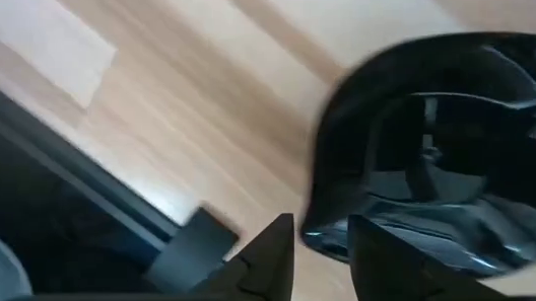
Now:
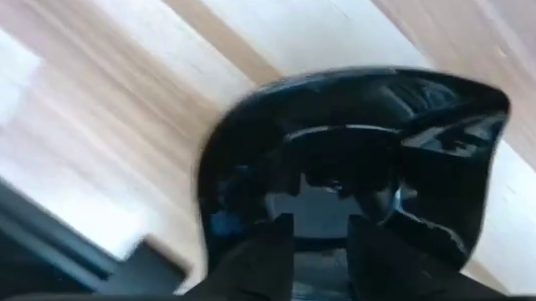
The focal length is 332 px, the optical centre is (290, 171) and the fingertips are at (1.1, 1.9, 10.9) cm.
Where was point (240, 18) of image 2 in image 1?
[298, 14]
